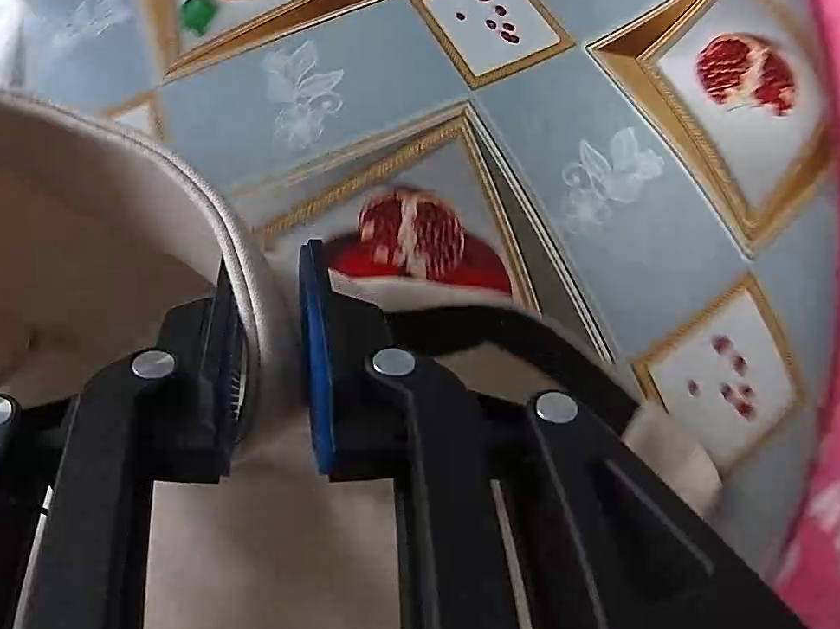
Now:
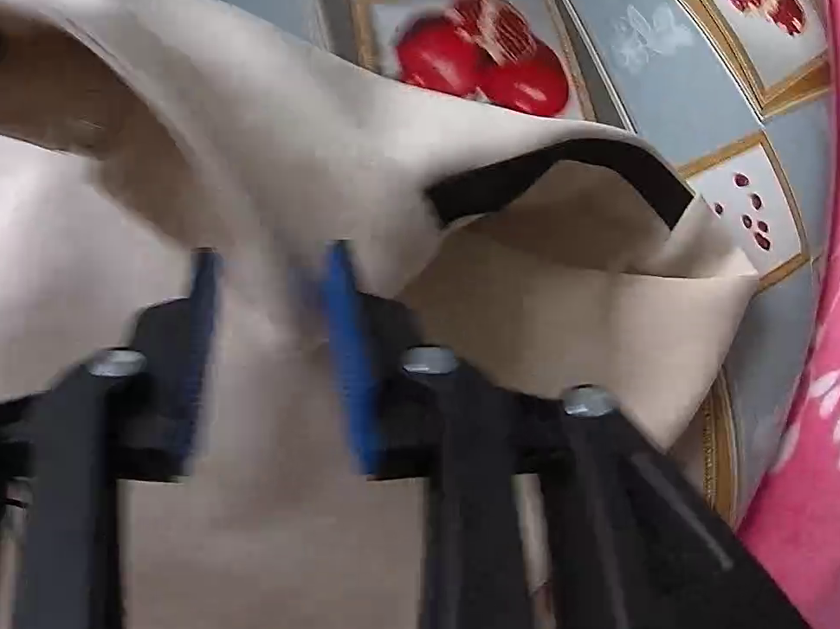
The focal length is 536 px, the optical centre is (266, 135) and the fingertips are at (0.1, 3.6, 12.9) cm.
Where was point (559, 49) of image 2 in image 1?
[498, 242]
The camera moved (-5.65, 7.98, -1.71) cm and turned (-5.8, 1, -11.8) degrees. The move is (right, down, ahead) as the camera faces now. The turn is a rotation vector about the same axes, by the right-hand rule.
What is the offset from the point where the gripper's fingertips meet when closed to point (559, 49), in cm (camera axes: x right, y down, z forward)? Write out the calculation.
Match in image 1: (498, 242)
Lens distortion: too large to triangulate
Depth ≈ 22.1 cm
Right of the camera ≈ 13.7 cm
Down from the camera ≈ -4.0 cm
From the fingertips = (right, down, depth) - fingertips = (13.7, -4.0, 22.1) - (0.1, 3.6, 12.9) = (13.6, -7.6, 9.2) cm
Is that point where the fingertips would close? no
